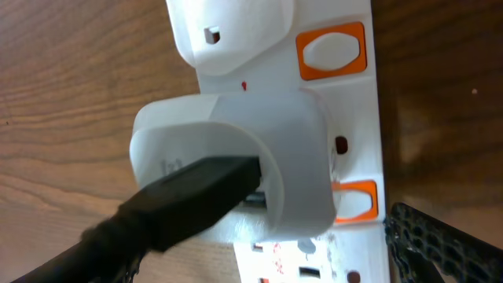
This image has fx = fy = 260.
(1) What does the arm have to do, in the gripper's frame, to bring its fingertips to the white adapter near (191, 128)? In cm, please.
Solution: 1.5cm left; 4.5cm up; 0.8cm back.
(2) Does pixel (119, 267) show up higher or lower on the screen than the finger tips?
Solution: Lower.
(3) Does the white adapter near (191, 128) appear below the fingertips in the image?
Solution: No.
